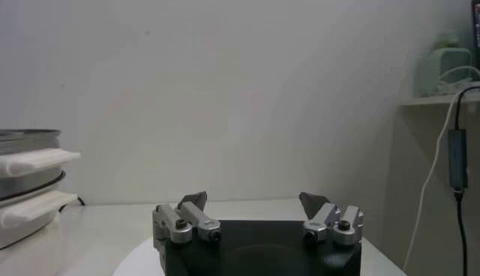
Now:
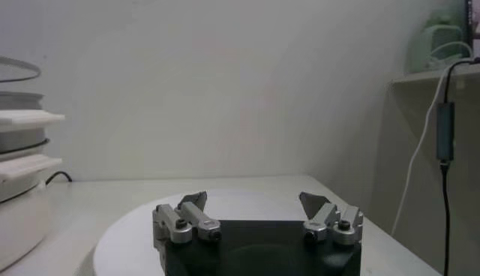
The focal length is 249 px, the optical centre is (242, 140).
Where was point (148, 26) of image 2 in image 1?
[159, 56]
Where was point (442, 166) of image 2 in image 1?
[456, 194]
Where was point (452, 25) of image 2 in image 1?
[461, 48]
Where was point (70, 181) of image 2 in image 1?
[83, 205]
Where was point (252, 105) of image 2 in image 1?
[260, 130]
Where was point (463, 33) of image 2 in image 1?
[472, 56]
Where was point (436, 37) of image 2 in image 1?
[445, 61]
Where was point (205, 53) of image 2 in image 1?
[214, 80]
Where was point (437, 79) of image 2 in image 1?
[447, 104]
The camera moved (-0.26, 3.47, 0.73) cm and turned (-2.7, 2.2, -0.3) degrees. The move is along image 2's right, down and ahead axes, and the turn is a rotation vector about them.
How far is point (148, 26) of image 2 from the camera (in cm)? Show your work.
Same point in image 1: (159, 56)
Lens distortion: small
Corrected for the turn = (159, 56) rotated by (2.7, -2.2, 0.3) degrees = (147, 41)
Disparity in y = 41 - 26 = 15 px
Pixels from centre = 41 - 140 = -99 px
Depth = (focal length × move down - pixels from centre × move ahead) / disparity = (249 × 3.47 - (-99) × 0.73) / 15 = (864.03 - (-72.27)) / 15 = 936.3 / 15 = 62.4 cm
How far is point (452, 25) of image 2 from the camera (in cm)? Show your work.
Same point in image 1: (461, 48)
Lens distortion: small
Corrected for the turn = (461, 48) rotated by (2.7, -2.2, 0.3) degrees = (449, 39)
Disparity in y = 39 - 25 = 14 px
Pixels from centre = 39 - 140 = -101 px
Depth = (focal length × move down - pixels from centre × move ahead) / disparity = (249 × 3.47 - (-101) × 0.73) / 14 = (864.03 - (-73.73)) / 14 = 937.76 / 14 = 67.0 cm
